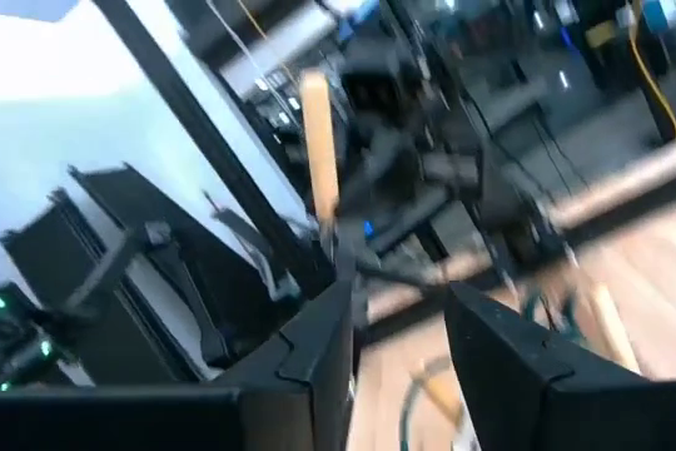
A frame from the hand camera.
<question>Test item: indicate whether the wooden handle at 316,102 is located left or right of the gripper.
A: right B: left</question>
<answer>B</answer>
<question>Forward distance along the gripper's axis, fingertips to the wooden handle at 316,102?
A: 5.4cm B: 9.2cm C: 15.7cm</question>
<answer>C</answer>
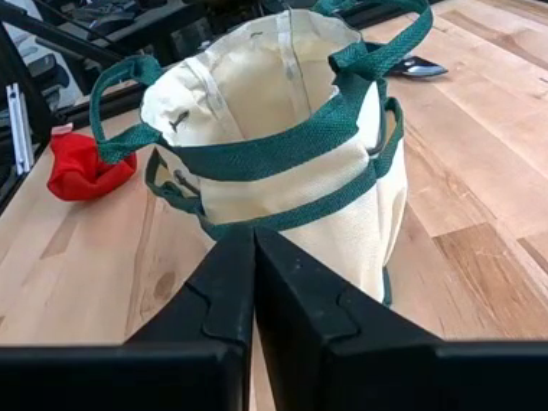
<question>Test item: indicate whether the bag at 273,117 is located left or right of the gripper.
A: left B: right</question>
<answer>B</answer>
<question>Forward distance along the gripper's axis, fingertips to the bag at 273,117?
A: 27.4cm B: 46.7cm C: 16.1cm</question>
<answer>A</answer>
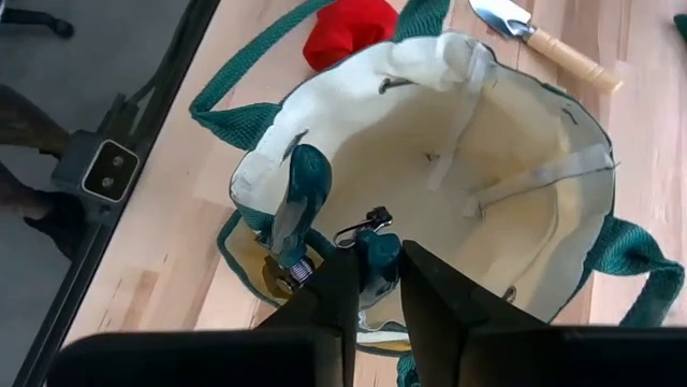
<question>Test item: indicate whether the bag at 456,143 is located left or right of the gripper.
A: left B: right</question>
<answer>B</answer>
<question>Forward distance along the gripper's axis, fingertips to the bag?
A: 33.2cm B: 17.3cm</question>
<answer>B</answer>
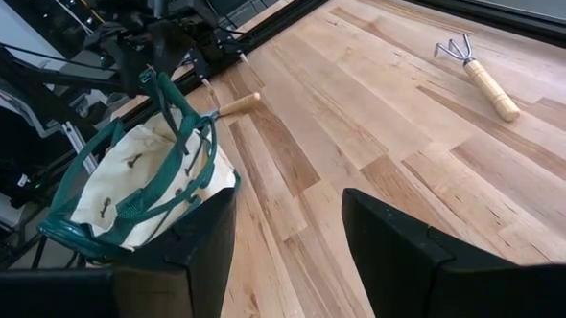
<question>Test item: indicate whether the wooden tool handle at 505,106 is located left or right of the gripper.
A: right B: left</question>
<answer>A</answer>
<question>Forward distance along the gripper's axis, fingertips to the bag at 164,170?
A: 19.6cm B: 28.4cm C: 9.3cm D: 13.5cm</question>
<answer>A</answer>
